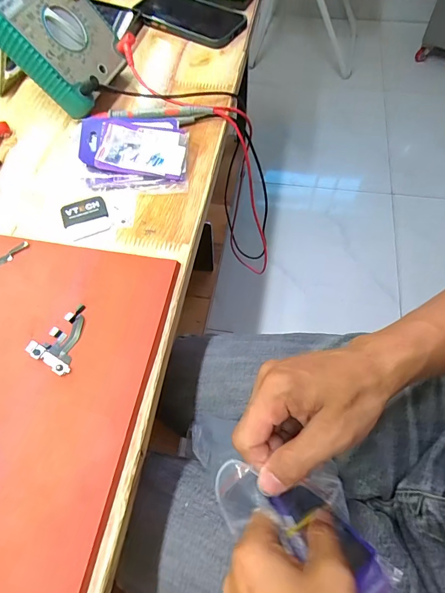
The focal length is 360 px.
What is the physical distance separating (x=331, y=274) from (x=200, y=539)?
1067 mm

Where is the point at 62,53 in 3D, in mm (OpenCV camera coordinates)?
(-158, -240, 358)

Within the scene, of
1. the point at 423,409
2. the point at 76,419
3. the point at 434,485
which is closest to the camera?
the point at 76,419

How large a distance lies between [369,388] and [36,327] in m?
0.239

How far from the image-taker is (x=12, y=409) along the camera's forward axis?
239 mm

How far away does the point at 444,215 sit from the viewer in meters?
1.259

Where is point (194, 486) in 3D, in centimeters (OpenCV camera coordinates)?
(-2.6, 17.7, 33.8)

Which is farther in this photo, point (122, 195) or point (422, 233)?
point (422, 233)

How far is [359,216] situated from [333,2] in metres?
1.273

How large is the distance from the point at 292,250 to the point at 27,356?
108.3 cm

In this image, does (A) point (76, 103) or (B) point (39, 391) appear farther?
(A) point (76, 103)

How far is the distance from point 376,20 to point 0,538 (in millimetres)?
2553

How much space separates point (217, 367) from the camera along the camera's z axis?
1.274 feet

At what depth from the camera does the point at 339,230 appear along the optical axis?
126.3 cm

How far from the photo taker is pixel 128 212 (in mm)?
332

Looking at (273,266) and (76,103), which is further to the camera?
(273,266)

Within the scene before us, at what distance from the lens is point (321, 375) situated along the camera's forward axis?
240 millimetres

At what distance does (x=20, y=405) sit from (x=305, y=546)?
210 mm

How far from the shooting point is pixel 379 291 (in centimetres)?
125.4

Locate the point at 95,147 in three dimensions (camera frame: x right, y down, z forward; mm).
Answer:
(-123, -145, 351)

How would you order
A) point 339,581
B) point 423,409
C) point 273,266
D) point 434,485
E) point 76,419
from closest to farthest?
point 339,581, point 76,419, point 434,485, point 423,409, point 273,266

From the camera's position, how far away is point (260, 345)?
1.326ft

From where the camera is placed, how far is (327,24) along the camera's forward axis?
1.868 m
